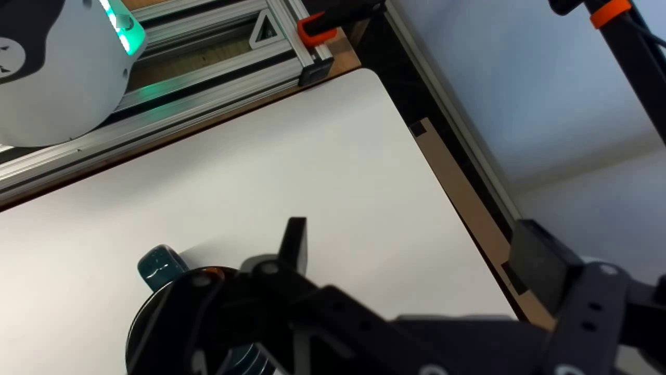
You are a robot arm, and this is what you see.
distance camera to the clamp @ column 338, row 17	39.4 centimetres
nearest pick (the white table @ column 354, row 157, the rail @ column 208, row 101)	the rail
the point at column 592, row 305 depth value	9.2 centimetres
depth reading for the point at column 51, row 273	33.0 centimetres
